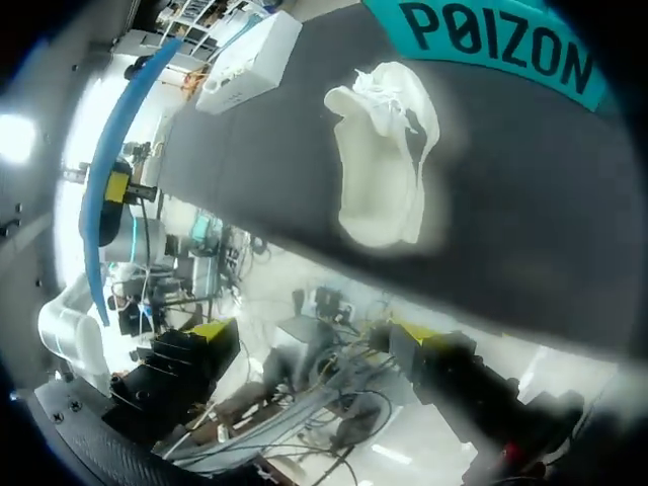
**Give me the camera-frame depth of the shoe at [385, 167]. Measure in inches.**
8.7in

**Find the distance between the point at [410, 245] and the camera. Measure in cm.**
27.2cm

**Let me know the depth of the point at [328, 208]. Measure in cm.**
35.2cm

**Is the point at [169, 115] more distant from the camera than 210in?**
nope

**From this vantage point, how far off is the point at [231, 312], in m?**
1.903m

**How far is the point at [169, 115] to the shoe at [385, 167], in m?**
4.942m

